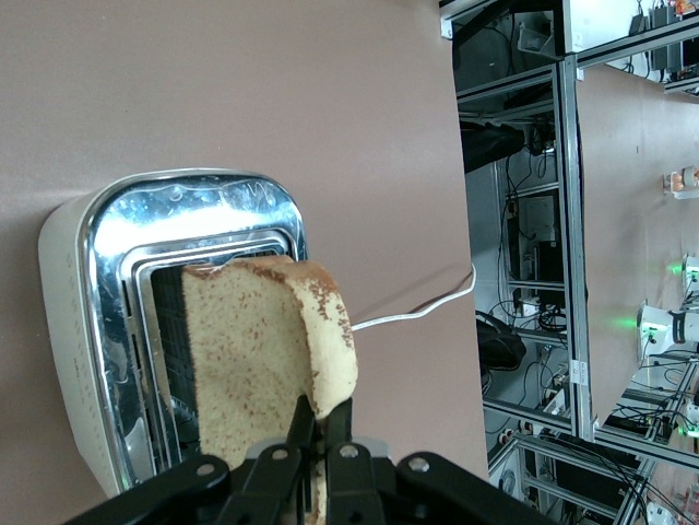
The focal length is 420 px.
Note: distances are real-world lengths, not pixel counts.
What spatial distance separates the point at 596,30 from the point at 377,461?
1623 mm

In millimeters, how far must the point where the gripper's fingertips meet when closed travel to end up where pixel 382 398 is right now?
513

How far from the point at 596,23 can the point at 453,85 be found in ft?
2.998

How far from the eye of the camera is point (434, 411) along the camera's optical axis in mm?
743

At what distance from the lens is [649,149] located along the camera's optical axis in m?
1.771

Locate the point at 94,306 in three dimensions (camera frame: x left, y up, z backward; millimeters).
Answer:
(140, -23, -228)

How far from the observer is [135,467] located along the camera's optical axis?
0.241 meters

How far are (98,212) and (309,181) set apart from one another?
1.114 ft

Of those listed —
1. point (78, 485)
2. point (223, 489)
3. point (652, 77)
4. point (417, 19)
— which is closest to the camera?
point (223, 489)

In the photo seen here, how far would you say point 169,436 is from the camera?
25.4cm

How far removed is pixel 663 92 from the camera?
1.927m

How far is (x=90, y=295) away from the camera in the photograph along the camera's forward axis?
0.744ft

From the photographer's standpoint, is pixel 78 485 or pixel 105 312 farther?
pixel 78 485

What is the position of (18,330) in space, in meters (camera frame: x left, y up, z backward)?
(0.273, -0.054, -0.342)

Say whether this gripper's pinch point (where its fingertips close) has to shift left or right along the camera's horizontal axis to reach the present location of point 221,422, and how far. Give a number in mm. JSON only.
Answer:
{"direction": "left", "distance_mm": 51}

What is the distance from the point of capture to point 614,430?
1.392 metres

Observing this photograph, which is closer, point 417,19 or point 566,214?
point 417,19

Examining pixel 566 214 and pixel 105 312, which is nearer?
pixel 105 312

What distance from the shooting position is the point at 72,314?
0.826ft

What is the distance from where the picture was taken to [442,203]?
2.450 ft

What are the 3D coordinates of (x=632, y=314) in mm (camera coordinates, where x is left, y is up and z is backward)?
(-1105, -197, -1648)

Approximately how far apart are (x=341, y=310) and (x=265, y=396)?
0.177 ft

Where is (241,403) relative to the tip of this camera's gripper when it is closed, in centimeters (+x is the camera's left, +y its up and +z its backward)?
(3.8, -0.1, -2.1)

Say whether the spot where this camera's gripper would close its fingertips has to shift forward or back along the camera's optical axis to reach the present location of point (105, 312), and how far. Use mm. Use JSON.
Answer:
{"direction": "forward", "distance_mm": 66}

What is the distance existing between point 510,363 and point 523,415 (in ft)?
0.614

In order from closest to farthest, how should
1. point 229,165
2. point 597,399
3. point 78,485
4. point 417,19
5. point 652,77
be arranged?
point 78,485 < point 229,165 < point 417,19 < point 597,399 < point 652,77

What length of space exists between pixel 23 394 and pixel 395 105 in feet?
1.908
